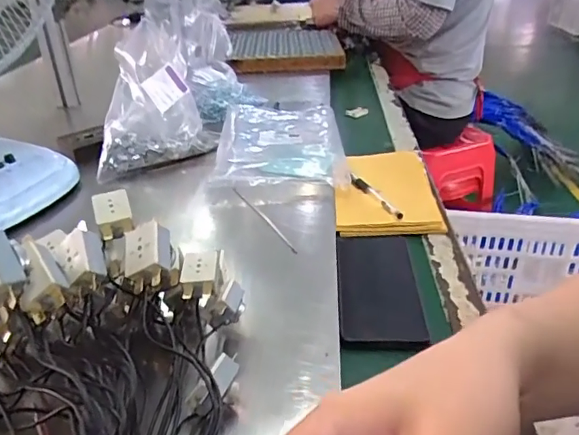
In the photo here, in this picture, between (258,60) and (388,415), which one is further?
(258,60)

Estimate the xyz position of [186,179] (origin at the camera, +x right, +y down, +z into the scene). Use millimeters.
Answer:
(-153, -56, 736)

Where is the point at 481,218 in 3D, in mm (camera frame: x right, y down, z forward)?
(357, 2, 929)

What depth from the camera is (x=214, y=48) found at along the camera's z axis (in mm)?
939

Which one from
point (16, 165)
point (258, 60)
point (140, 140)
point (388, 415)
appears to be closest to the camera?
point (388, 415)

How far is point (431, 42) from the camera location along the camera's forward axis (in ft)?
4.46

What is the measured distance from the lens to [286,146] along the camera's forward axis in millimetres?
742

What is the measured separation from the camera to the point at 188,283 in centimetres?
38.3

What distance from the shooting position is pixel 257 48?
4.958 ft

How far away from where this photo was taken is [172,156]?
29.24 inches

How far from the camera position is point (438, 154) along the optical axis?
152.3cm

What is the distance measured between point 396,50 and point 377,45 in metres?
0.07

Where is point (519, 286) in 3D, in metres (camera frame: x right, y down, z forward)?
(0.455, 0.138, 0.989)

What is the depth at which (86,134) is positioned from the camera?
0.80 m

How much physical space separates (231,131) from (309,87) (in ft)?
1.34

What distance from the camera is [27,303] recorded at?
0.956ft

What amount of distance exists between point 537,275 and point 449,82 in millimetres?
672

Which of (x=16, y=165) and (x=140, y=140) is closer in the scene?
(x=16, y=165)

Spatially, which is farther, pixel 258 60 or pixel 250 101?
pixel 258 60

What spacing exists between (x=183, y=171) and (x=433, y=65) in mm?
938

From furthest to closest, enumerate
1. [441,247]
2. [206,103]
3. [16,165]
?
1. [206,103]
2. [16,165]
3. [441,247]

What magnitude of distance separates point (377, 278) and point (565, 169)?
240.0 cm

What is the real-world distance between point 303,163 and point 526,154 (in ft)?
7.15
